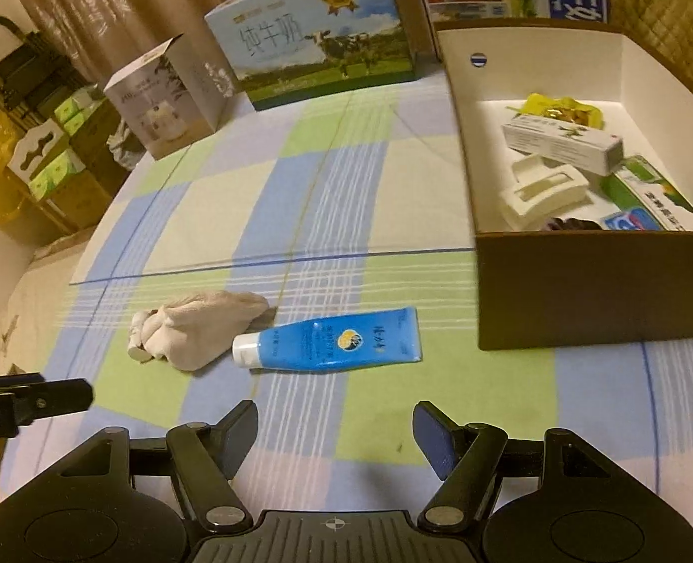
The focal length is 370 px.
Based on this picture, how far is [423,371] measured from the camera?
9.84 inches

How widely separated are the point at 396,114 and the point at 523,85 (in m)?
0.171

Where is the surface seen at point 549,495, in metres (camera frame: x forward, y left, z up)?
(0.055, -0.039, -0.039)

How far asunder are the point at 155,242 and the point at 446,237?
36.7 centimetres

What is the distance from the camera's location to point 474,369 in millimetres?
240

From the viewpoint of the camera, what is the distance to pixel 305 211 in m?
0.390

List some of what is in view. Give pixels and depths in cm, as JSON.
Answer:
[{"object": "white box", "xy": [166, 98], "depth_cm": 51.5}, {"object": "milk carton box", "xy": [321, 38], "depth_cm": 46.1}, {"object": "open brown box", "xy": [600, 293], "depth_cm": 17.1}, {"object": "white cap", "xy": [248, 351], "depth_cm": 27.2}]

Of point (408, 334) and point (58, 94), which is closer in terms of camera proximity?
point (408, 334)

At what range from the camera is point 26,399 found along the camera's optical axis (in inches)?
4.90

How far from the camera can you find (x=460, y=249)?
30.3 centimetres

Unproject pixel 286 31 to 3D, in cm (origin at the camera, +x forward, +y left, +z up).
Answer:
(45.5, 8.3, 36.9)

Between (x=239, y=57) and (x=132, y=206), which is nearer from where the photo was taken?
(x=239, y=57)

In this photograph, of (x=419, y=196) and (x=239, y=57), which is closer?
(x=419, y=196)

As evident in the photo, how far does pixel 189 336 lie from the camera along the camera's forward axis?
0.923 ft

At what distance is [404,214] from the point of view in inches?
13.57

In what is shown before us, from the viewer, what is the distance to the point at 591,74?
0.340 meters

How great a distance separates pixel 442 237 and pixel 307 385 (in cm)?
16.7

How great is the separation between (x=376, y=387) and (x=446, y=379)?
0.049 m
